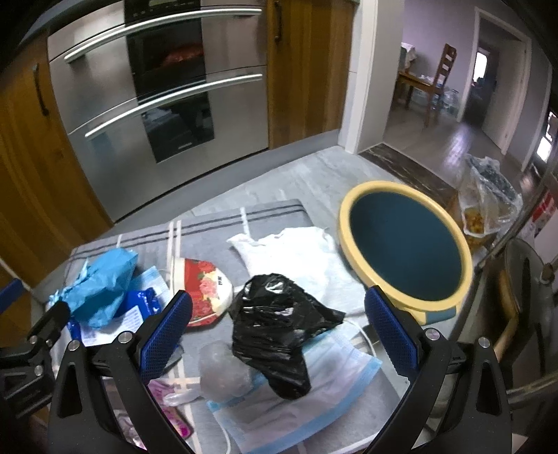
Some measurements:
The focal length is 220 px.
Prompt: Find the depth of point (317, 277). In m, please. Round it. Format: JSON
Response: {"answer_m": 0.28}

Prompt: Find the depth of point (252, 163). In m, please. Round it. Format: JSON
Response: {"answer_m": 0.76}

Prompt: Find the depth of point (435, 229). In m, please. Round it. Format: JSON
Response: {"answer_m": 0.35}

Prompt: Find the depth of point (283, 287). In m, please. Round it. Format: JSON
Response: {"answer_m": 0.24}

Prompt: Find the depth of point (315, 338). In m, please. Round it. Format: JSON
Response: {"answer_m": 0.22}

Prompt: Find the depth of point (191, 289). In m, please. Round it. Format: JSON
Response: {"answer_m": 0.24}

